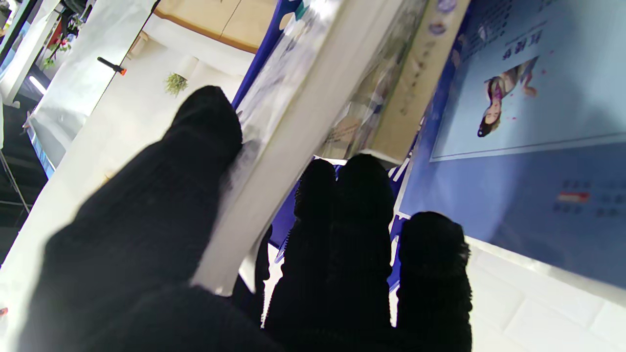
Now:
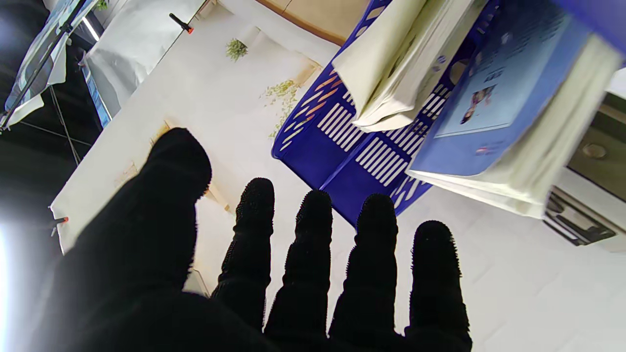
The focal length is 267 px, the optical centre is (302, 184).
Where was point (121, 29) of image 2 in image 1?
[63, 83]
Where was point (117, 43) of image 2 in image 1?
[61, 98]
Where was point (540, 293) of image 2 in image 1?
[592, 327]
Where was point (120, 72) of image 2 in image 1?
[67, 127]
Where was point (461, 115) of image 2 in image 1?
[475, 121]
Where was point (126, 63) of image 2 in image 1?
[73, 117]
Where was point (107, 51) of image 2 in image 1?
[51, 108]
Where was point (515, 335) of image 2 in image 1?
out of view
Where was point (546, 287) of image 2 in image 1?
[597, 317]
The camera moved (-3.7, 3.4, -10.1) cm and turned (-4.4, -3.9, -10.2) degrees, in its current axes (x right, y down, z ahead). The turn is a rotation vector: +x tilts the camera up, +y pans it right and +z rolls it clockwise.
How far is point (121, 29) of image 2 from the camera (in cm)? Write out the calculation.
Match in image 1: (63, 83)
Lens distortion: small
With the camera's turn undone = (63, 83) rotated by (4.4, 3.9, 10.2) degrees = (108, 26)
Shift in x = 108 - 121 = -13 px
Pixels from centre = 108 - 302 = -194 px
Depth = (focal length · move right - pixels from centre · move ahead) / shift = (267 · (-3.7) - (-194) · (-10.1)) / (-13) = (-987.9 - 1959.4) / (-13) = -2947.3 / (-13) = 226.7 cm
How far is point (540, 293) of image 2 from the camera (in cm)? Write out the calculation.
Match in image 1: (592, 327)
Lens distortion: too large to triangulate
Depth ≈ 37.4 cm
